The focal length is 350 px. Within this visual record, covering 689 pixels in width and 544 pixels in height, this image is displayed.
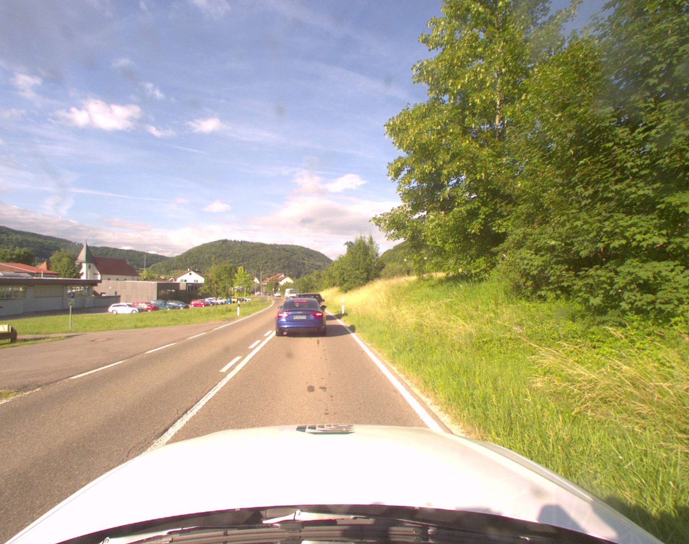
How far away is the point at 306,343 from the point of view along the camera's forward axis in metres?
10.5

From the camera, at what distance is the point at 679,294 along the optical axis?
242 inches

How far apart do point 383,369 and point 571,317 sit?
4850 millimetres

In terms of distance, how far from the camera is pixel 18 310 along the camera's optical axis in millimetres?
42820

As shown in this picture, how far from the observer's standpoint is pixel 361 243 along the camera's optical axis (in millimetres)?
46551

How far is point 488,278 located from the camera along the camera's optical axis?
1441cm

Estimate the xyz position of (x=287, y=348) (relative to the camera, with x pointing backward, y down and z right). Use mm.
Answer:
(-9624, 2133, -1640)

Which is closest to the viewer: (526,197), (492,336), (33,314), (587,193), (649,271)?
(649,271)

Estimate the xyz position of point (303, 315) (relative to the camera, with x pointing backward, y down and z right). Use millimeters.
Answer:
(-11852, 1486, -1436)

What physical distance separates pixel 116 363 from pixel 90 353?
109 inches

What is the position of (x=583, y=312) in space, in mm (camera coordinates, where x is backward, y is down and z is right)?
(-8161, 904, 5272)

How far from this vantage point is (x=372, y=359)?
789 centimetres

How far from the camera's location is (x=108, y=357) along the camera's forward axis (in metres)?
8.31

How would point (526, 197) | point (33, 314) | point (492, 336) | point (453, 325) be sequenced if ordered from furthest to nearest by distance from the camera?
point (33, 314)
point (453, 325)
point (526, 197)
point (492, 336)

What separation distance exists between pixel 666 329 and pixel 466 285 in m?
7.96

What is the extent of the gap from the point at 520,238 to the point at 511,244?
382 mm

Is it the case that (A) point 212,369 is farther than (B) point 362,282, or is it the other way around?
(B) point 362,282

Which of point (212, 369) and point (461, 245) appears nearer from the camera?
point (212, 369)

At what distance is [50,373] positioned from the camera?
6.64 metres

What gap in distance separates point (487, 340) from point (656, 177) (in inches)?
186

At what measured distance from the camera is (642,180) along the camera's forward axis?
7.65m

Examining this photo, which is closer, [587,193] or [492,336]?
[587,193]

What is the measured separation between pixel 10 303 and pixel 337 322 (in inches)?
1897
